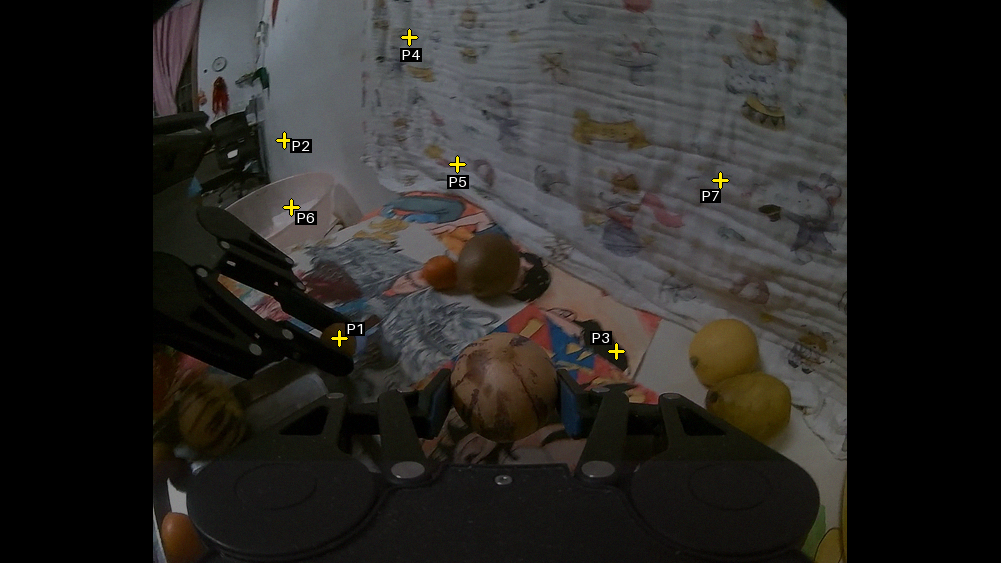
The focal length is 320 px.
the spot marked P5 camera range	405 mm.
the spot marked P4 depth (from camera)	364 mm.
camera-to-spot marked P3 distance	252 mm.
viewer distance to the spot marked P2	1422 mm.
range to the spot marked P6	969 mm.
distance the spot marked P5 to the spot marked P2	1768 mm.
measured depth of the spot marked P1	188 mm.
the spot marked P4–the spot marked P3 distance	519 mm.
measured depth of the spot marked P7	195 mm.
